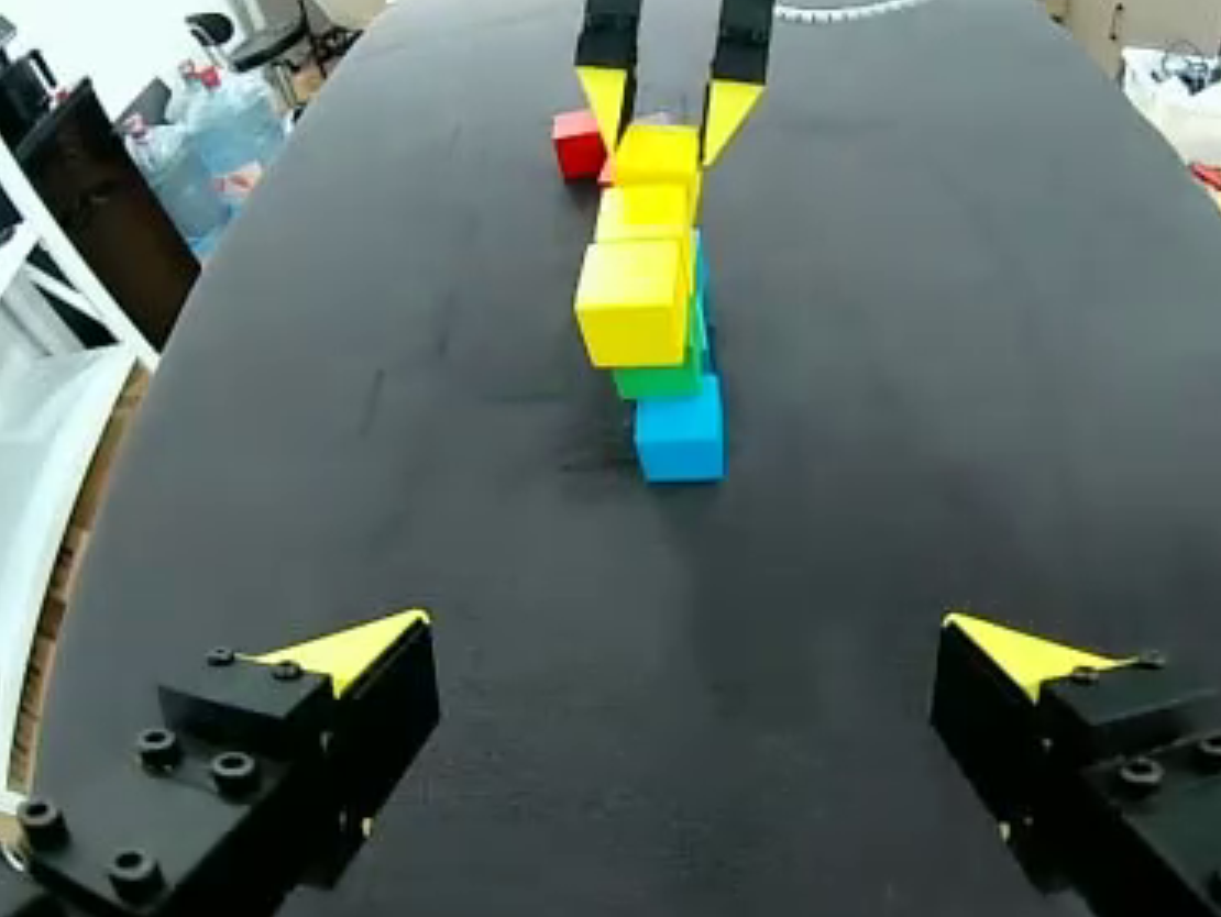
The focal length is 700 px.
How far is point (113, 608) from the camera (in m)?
0.247
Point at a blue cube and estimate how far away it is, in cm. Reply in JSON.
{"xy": [674, 430], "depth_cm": 24.8}
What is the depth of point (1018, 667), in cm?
8.1
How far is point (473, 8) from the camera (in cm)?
63.1
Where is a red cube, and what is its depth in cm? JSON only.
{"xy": [579, 150], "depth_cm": 38.9}
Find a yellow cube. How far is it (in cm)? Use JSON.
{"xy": [631, 288], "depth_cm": 21.1}
